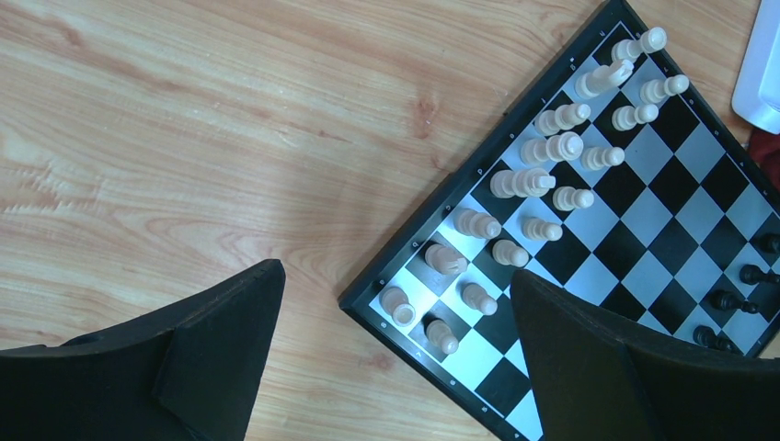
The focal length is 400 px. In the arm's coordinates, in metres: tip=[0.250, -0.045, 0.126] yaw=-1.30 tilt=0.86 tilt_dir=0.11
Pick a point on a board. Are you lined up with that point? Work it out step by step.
Board: at (654, 248)
Where the gripper would land, going straight down: (364, 247)
Gap right in the image ~ 0.208 m
Gap up in the image ~ 0.001 m
Image right, in the arm's axes = (cos(yaw), sin(yaw)) = (cos(-1.30), sin(-1.30)) = (0.267, -0.964)
Image up, in the arm's axes = (-sin(yaw), cos(yaw)) = (0.964, 0.267)
Move = gap right * image right + gap up * image up = 0.208 * (0.267, -0.964) + 0.001 * (0.964, 0.267) = (0.057, -0.200) m
Target = tip + move = (0.250, -0.045) + (0.057, -0.200) = (0.307, -0.245) m
Distance to move = sqrt(0.057**2 + (-0.200)**2) = 0.208 m
Lined up (within 0.02 m)? 0.208 >= 0.02, so no
